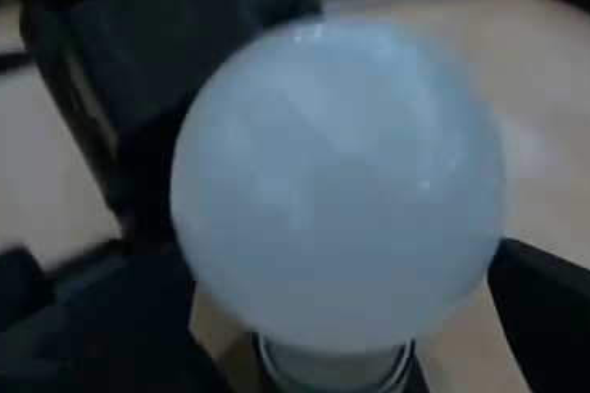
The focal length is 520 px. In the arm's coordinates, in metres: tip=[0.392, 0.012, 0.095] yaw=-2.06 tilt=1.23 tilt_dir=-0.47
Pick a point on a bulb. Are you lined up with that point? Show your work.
Bulb: at (337, 174)
Where the gripper would land if lowered straight down: (344, 249)
Error right in the image: about -0.002 m
Error up in the image: about -0.011 m (measured in the arm's xy plane; from this camera angle, the point appears above the landing spot)
Image right, in the arm's axes = (cos(yaw), sin(yaw)) = (cos(-2.06), sin(-2.06)) = (-0.470, -0.883)
Image up, in the arm's axes = (-sin(yaw), cos(yaw)) = (0.883, -0.470)
Move = error right * image right + error up * image up = -0.002 * (-0.470, -0.883) + (-0.011) * (0.883, -0.470) = (-0.009, 0.007) m
Target = tip + move = (0.392, 0.012) + (-0.009, 0.007) = (0.383, 0.019) m
Length of the move = sqrt((-0.009)^2 + 0.007^2) = 0.011 m
Lined up (within 0.02 m)? 0.011 < 0.02, so yes
